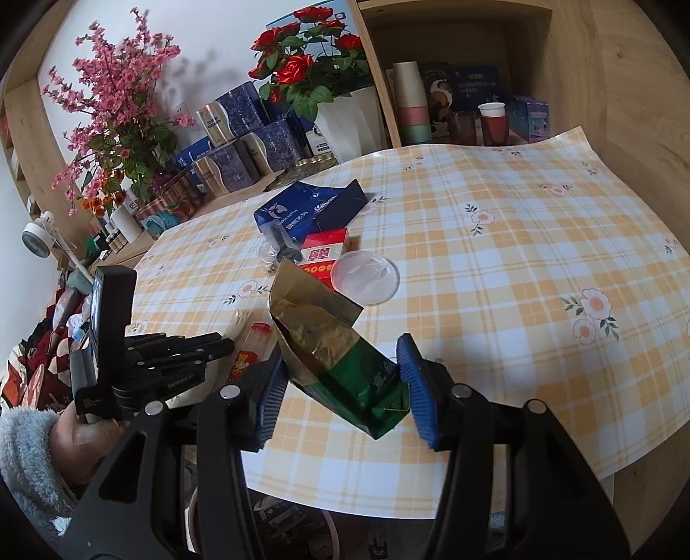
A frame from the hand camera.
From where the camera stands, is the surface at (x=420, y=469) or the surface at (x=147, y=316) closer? The surface at (x=420, y=469).
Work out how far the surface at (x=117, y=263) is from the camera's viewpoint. Approximately 97.1 cm.
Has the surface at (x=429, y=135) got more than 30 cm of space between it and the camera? Yes.
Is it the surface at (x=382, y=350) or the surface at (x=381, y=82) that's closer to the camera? The surface at (x=382, y=350).
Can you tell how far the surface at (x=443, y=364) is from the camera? Approximately 19.1 cm.
